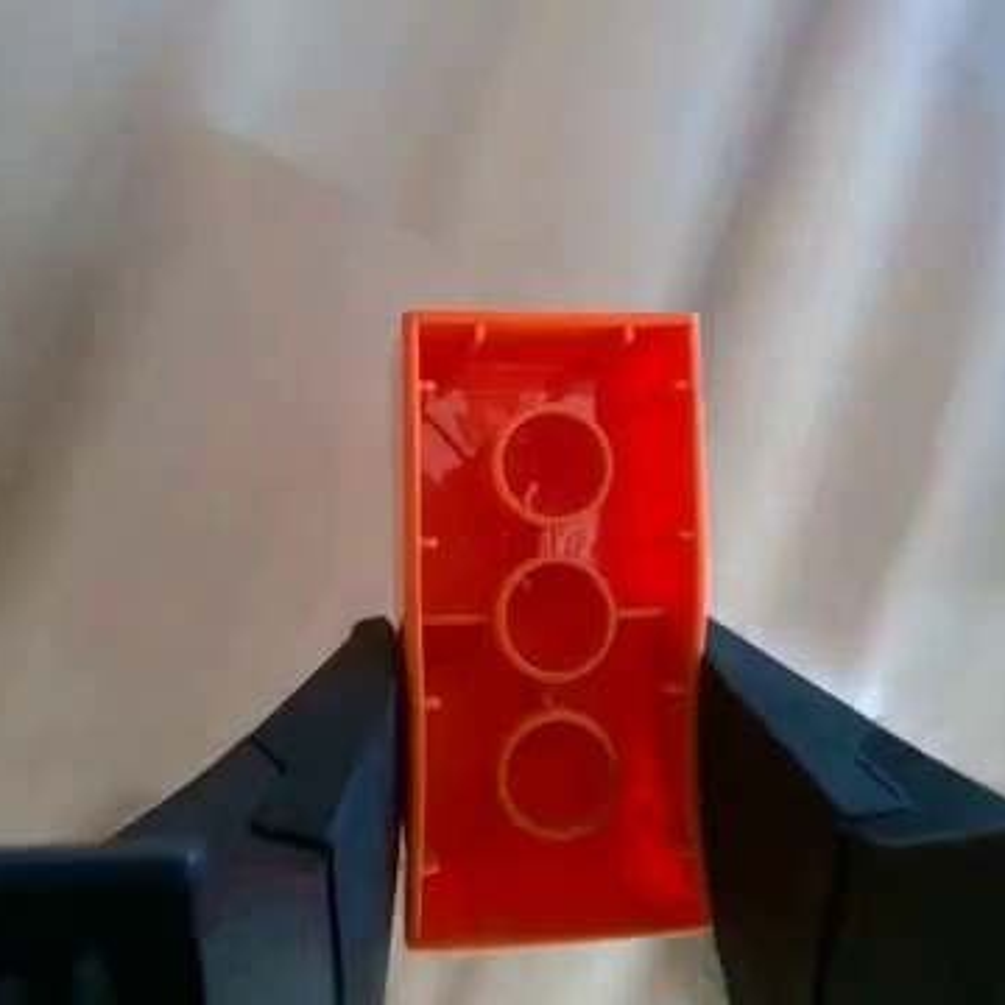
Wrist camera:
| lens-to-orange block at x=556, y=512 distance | 9.2 cm |
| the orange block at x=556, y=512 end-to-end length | 6.1 cm |
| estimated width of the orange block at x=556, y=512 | 3.0 cm |
